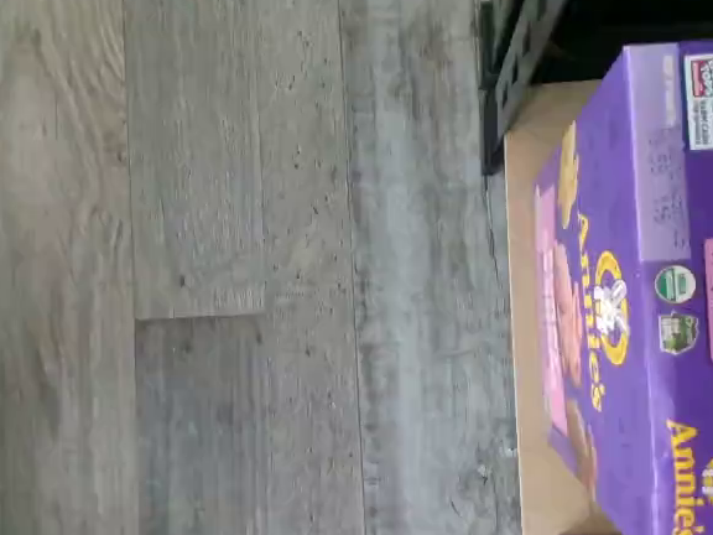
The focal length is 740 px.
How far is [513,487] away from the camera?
45.3 cm

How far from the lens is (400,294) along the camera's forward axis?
0.469 metres

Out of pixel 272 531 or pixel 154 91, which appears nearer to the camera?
pixel 272 531

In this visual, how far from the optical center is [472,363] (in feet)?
1.515

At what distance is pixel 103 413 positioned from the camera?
0.475 m

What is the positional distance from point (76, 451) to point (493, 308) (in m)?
0.279

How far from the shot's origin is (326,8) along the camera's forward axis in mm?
491

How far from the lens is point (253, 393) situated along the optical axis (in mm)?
470

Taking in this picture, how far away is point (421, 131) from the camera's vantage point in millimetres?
479

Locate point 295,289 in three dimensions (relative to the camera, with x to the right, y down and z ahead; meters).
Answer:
(-0.039, 0.014, 0.474)

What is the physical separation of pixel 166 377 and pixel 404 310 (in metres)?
0.157

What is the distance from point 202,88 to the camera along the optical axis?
491 mm

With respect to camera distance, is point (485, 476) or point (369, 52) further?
point (369, 52)

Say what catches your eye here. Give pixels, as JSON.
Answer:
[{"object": "purple box", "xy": [641, 317]}, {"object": "tan board", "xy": [529, 354]}]

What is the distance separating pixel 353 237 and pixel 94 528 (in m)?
0.246

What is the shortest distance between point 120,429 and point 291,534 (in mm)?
127

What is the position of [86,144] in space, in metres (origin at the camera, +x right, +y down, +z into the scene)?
(-0.177, -0.080, 0.493)
